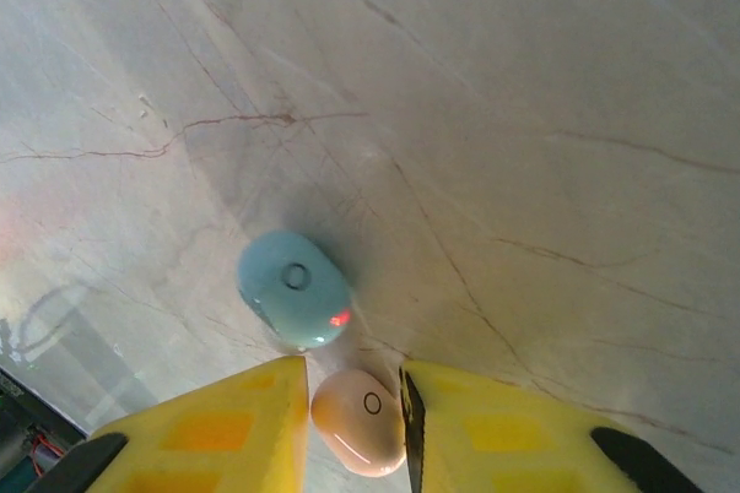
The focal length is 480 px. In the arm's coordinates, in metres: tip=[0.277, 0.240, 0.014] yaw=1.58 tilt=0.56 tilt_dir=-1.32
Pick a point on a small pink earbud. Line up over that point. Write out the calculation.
Small pink earbud: at (361, 426)
Spot straight below the gripper: (356, 382)
Error right in the image: about 0.004 m
Error up in the image: about -0.004 m
Image right, in the arm's axes = (cos(yaw), sin(yaw)) = (cos(1.58), sin(1.58)) = (-0.009, 1.000)
Image up, in the arm's axes = (-sin(yaw), cos(yaw)) = (-1.000, -0.009)
Move = error right * image right + error up * image up = 0.004 * (-0.009, 1.000) + (-0.004) * (-1.000, -0.009) = (0.004, 0.004) m
Target = tip + move = (0.277, 0.240) + (0.004, 0.004) = (0.281, 0.244) m
Distance to move = sqrt(0.004^2 + 0.004^2) = 0.006 m
Lined up before moving (within 0.02 m)? 0.006 < 0.02, so yes
